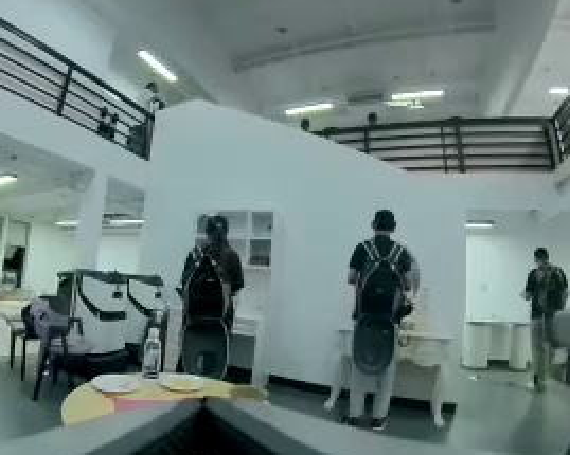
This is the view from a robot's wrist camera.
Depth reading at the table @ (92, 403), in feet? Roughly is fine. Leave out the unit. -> 2
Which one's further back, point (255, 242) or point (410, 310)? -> point (255, 242)
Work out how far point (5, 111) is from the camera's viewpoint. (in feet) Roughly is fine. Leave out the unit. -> 8
